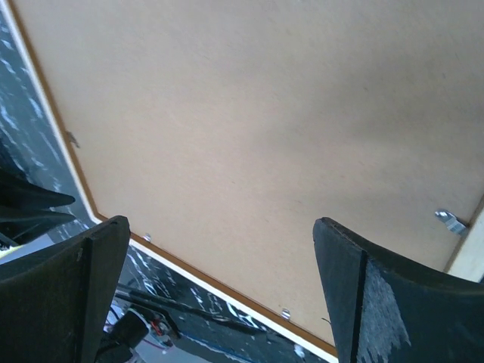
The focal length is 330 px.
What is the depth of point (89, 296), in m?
0.11
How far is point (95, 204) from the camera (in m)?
0.48
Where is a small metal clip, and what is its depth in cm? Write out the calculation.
Position in the image: (451, 221)
Edges: (436, 210), (464, 233)
Span in pixels = sqrt((464 - 436)^2 + (233 - 210)^2) = 36 px
Real span: about 2.0 cm
Distance = focal length * real span / span in pixels = 330 * 2.0 / 36 = 18.3 cm
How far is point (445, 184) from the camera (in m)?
0.18
